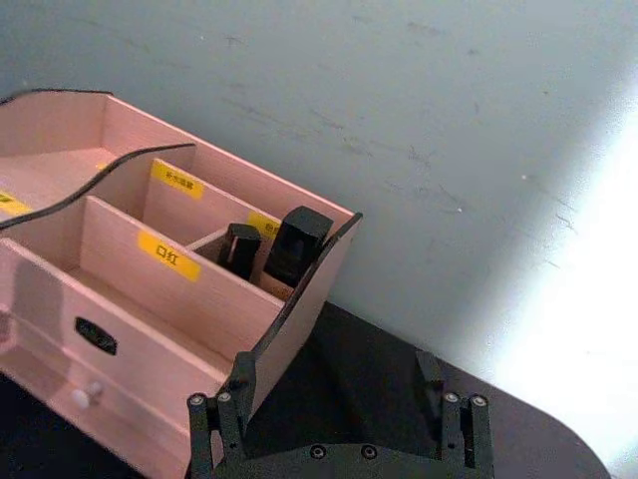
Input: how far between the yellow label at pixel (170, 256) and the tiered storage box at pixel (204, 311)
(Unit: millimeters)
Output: 42 mm
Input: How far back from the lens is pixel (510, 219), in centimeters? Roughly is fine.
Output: 37 cm
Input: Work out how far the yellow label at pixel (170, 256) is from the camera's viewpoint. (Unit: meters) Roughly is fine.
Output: 0.26 m
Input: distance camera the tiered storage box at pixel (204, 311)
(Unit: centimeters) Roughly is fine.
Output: 26 cm
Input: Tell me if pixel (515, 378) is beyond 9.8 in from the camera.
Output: yep
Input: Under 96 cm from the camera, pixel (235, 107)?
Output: yep
